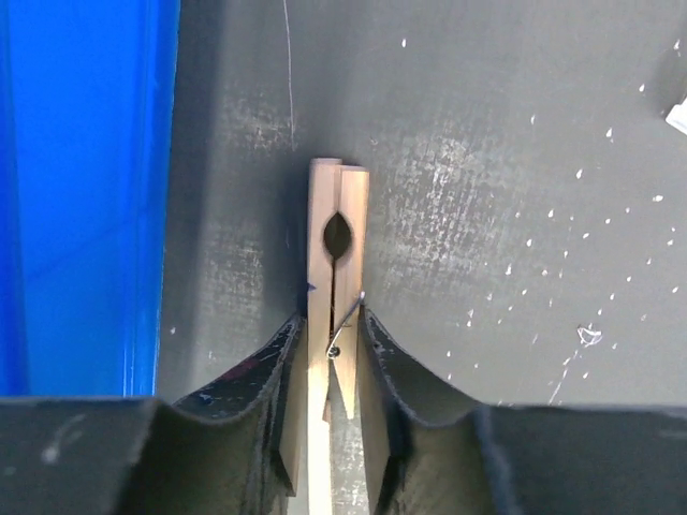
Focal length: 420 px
Operator: Compared with the spot at pixel column 110, row 487, is the spot at pixel column 440, row 268 closer to the camera? True or false?
Robot: False
Operator: Looking at this photo, is the spot at pixel column 305, row 152 farther from the camera than the spot at pixel column 500, row 347? True or false?
Robot: False
Operator: Does the gap between the lens and the wooden clamp near column 337, row 279 exceed 10 cm? True or false?
Robot: True
